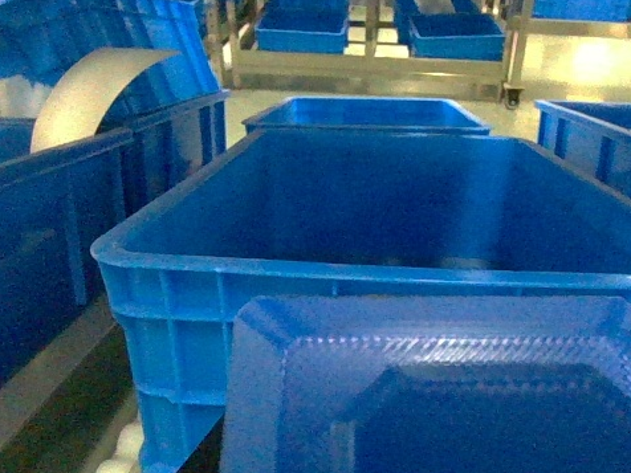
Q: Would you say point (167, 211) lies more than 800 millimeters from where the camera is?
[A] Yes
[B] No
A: B
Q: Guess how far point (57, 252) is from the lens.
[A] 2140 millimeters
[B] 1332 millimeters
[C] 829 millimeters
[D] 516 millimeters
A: D
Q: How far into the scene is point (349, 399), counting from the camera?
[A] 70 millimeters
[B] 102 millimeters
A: A
